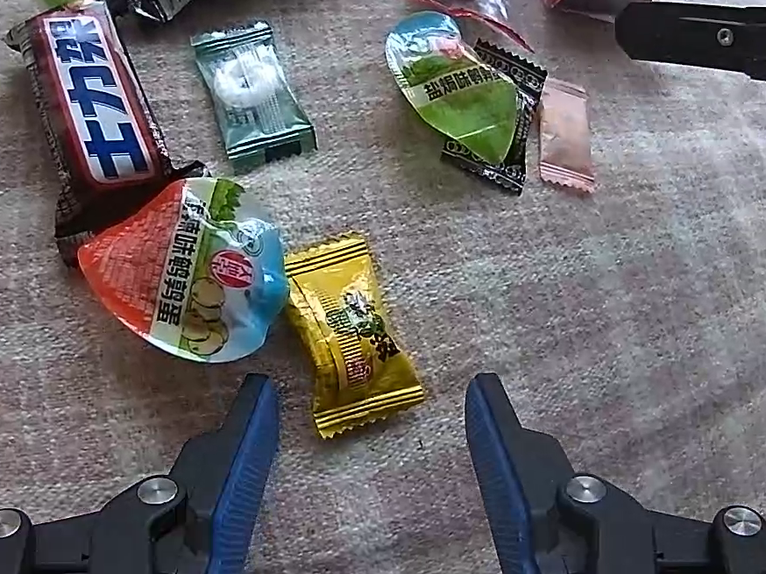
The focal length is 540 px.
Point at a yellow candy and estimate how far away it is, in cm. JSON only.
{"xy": [355, 338], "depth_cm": 12.4}
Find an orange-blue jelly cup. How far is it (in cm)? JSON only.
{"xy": [184, 281], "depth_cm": 10.9}
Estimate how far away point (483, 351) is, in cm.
14.5
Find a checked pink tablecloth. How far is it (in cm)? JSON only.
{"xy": [692, 281], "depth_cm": 18.0}
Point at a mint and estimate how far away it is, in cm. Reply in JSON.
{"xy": [254, 93], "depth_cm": 14.5}
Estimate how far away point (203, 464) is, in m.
0.085
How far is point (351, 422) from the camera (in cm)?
12.4
